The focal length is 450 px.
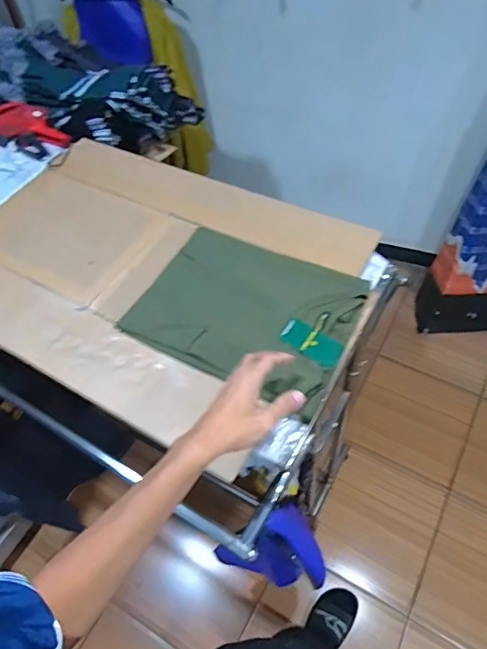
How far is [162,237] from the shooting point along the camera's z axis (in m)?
0.86

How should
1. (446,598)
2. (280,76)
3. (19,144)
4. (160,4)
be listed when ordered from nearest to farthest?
(19,144)
(446,598)
(160,4)
(280,76)

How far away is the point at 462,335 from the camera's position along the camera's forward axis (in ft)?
6.12

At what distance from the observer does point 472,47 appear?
5.362 feet

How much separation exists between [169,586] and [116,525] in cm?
122.1

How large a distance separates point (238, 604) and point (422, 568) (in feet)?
1.99

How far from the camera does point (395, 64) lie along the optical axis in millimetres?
1799

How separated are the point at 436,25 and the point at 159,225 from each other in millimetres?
1473

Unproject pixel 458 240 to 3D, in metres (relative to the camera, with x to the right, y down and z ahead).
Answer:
(0.795, -0.309, 1.661)

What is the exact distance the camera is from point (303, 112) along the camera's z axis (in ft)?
6.63

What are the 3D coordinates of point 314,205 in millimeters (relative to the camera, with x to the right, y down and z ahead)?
(351, -582, 2223)

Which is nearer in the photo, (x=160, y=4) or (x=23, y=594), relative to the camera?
(x=23, y=594)

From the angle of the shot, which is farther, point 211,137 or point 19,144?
point 211,137

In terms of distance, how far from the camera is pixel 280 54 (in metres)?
1.88

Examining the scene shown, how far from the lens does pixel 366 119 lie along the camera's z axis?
1963mm

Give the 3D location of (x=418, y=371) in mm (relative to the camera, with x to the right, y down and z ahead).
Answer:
(717, 193, 1837)

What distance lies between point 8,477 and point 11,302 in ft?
1.98

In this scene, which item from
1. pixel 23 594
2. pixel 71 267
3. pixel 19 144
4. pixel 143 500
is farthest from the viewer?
pixel 19 144

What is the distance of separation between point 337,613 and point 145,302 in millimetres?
1101

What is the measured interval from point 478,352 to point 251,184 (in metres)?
1.28

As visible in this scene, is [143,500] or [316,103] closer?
[143,500]

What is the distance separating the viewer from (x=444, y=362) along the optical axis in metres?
1.82

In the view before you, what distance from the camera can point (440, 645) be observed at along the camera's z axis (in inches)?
53.26
